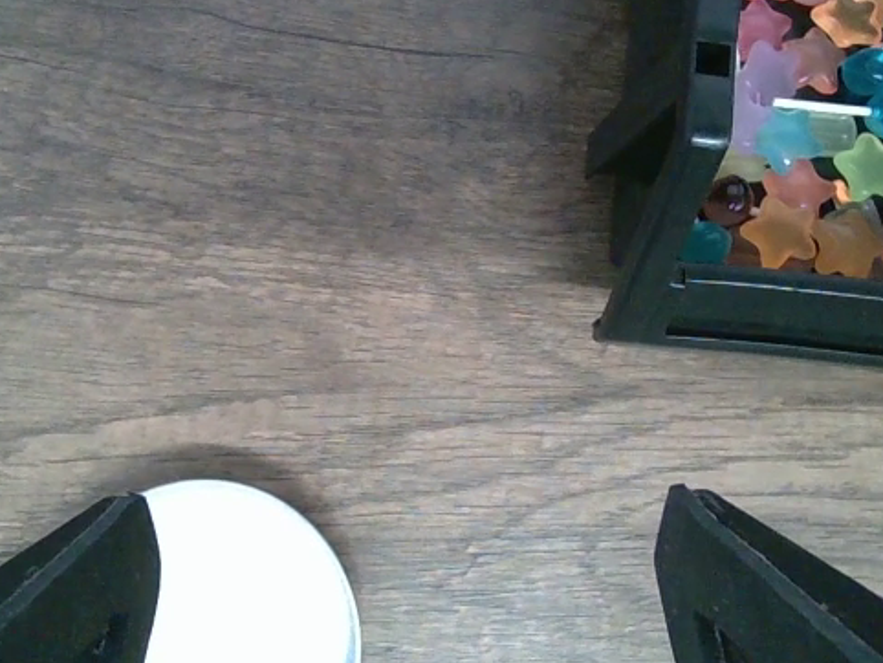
does the end black bin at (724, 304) fall within 5.7 cm of gripper tips
Return a boolean.
Answer:
false
